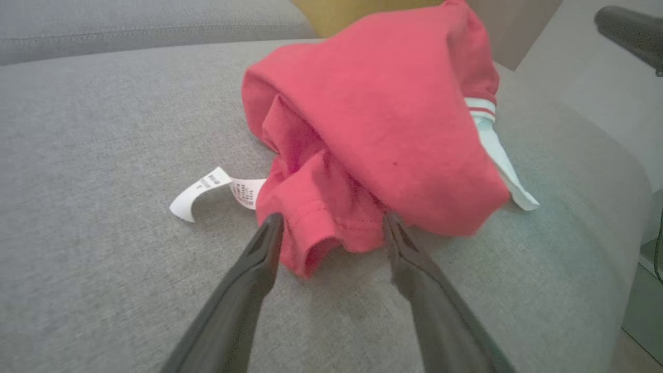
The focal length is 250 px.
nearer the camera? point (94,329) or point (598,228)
point (94,329)
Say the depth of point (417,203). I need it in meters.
0.115
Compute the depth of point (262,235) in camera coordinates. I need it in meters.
0.091
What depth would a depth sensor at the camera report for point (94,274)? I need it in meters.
0.111
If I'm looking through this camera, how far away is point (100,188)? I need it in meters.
0.138
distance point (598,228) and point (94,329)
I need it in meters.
0.401
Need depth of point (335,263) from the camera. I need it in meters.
0.144
